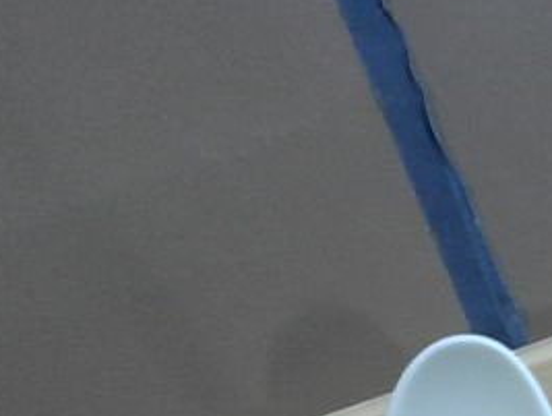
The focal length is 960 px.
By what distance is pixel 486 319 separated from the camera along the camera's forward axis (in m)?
0.179

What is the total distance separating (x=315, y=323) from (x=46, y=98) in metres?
0.067

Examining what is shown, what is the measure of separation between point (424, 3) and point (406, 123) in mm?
24

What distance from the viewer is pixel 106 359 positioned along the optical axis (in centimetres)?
18.3

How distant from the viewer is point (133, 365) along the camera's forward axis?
183 mm

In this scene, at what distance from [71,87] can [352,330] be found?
0.232 ft

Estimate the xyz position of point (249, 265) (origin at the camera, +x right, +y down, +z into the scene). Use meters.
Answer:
(-0.005, 0.011, 0.184)

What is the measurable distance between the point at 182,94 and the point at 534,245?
0.073 m

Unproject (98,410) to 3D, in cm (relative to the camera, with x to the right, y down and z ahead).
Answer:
(-3.3, 3.8, 18.2)

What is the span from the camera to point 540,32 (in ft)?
0.611

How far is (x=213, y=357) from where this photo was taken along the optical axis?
0.182 meters

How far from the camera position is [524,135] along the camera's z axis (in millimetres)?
184

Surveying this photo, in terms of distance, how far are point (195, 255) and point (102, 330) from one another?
0.073 ft

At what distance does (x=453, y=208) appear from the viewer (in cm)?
18.3

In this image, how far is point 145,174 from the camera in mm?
188

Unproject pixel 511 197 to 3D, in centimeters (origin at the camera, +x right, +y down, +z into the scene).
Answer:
(4.5, -0.2, 18.2)

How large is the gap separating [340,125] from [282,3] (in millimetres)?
26

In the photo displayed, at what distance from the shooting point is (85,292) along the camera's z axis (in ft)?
0.608
